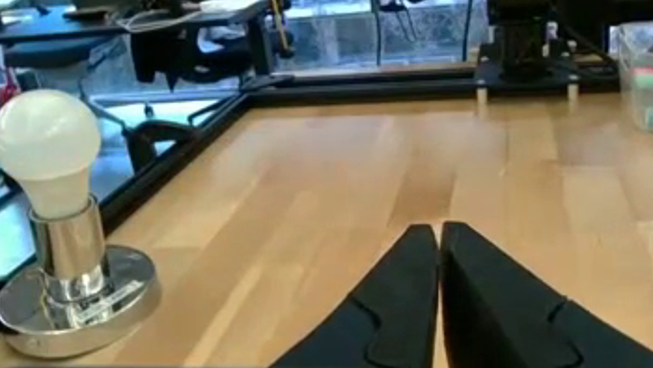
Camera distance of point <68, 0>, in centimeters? Close to 326.6 cm.
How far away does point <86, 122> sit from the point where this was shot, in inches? Somewhere near 15.2 in.
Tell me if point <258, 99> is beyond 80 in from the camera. Nope.
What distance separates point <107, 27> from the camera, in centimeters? Somewhere near 240.2 cm.
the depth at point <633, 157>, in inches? It's about 21.9 in away.
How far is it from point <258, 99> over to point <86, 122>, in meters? About 0.478 m, straight-line.
